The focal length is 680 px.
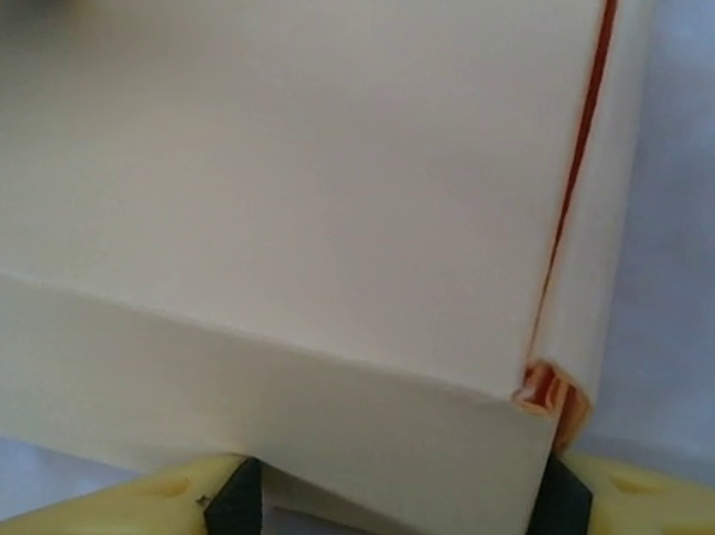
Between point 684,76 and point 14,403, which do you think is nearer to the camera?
point 14,403

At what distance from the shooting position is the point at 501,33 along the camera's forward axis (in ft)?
0.288

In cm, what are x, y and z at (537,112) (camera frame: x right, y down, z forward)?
(2.3, -2.0, 8.3)

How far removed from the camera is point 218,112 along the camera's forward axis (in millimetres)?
85

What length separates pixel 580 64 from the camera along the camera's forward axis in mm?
85

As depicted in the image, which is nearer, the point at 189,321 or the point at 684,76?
the point at 189,321

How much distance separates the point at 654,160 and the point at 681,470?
52 mm

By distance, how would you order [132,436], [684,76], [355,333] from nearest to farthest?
[355,333] < [132,436] < [684,76]

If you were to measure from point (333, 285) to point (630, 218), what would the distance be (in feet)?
0.198

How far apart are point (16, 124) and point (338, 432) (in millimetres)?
56

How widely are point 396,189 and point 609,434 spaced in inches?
1.94

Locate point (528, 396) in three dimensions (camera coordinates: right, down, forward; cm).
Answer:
(1.8, 1.3, 6.9)

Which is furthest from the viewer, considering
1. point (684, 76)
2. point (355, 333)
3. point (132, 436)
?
point (684, 76)

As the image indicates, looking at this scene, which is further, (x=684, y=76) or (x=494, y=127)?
(x=684, y=76)

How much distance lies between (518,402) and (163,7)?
0.230ft

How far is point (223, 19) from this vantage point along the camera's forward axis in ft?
0.300

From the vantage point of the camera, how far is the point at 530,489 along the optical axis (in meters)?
0.079

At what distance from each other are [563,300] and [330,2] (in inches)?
2.02

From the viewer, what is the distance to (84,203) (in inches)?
3.23

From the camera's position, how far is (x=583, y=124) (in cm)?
8.5

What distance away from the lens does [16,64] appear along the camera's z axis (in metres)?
0.091

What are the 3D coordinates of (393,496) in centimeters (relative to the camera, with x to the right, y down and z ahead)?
(0.5, 2.9, 8.7)

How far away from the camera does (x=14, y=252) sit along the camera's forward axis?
0.080m
